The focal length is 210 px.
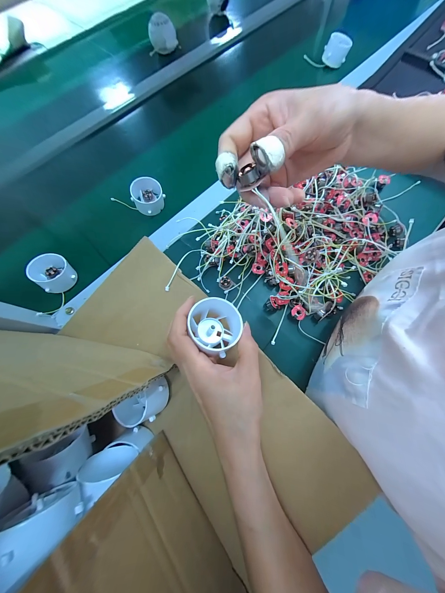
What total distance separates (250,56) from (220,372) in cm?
82.5

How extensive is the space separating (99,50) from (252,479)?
0.955m

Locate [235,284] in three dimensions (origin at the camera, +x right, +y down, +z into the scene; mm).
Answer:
(21, -19, 316)

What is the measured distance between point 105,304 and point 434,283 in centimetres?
34.8

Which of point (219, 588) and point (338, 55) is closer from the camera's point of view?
point (219, 588)

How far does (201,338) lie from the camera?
19.9cm

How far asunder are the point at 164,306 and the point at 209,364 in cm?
11.5

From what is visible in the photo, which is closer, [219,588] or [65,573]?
[65,573]

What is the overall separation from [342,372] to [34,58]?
0.970 meters

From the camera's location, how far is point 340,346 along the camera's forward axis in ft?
0.716

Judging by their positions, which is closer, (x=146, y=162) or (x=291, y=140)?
(x=291, y=140)

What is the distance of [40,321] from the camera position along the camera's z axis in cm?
28.5

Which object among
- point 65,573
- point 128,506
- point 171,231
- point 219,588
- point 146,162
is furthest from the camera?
point 146,162

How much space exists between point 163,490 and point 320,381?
18.1 cm

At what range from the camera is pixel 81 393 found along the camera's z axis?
0.111 metres

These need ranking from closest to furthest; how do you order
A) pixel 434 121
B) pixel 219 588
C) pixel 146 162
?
1. pixel 219 588
2. pixel 434 121
3. pixel 146 162

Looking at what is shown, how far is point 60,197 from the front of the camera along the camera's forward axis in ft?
1.276

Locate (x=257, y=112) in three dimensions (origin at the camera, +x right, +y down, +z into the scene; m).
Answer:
(0.025, -0.133, 0.148)

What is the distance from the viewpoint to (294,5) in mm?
605

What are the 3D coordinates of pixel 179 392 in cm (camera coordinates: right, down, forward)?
(-5.2, 11.5, 24.5)

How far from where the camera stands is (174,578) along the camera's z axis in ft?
0.482

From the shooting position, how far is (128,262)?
0.267 m

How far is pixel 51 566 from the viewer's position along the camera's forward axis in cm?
9.4
